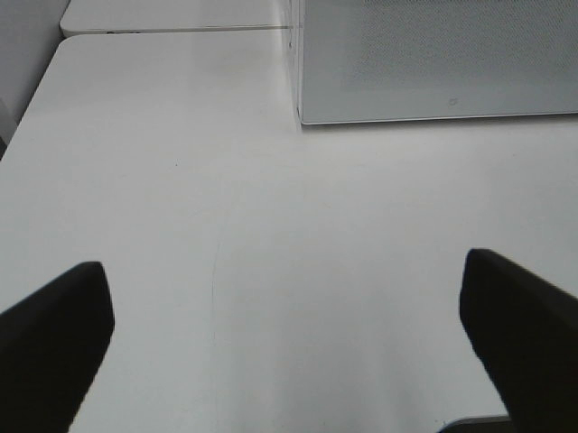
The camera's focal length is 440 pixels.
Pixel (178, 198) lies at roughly 47.3 cm from the camera.
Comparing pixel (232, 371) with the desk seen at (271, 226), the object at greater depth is the desk seen at (271, 226).
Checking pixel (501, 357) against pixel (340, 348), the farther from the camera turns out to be pixel (340, 348).
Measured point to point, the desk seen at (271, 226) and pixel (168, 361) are 15.6 cm apart.
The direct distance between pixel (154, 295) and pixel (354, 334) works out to 17.9 cm.
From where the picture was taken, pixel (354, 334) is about 37.6 cm away.
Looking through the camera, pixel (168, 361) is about 36.3 cm away.
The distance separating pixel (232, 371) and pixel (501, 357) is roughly 28.7 cm.
